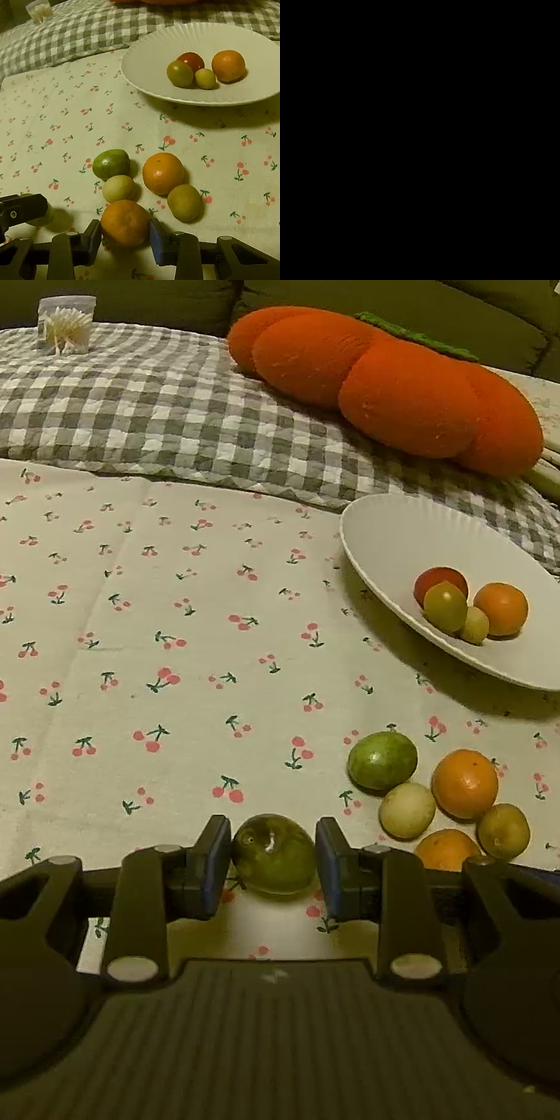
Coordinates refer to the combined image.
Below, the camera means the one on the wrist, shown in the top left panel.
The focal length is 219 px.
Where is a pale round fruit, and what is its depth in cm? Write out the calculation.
Location: (118, 188)
Edge pixels: (102, 191), (136, 185)
Apparent span = sqrt((136 - 102)**2 + (191 - 185)**2) = 35 px
Physical span ~ 2.8 cm
Distance from the camera = focal length * physical span / apparent span = 219 * 2.8 / 35 = 17.5 cm
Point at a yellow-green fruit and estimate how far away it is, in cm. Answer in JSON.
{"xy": [183, 202], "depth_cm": 15.1}
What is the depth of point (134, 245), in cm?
13.0
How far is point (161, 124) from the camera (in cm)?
22.0
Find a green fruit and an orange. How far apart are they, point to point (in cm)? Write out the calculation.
Green fruit: at (111, 163), depth ~ 18.7 cm
Orange: at (125, 222), depth ~ 12.6 cm
Offset across the image ~ 3.9 cm
Depth offset = 18.7 - 12.6 = 6.1 cm
Straight-line distance = sqrt(offset across the image**2 + depth offset**2) = sqrt(3.9**2 + 6.1**2) = 7.2 cm
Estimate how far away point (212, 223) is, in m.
0.155
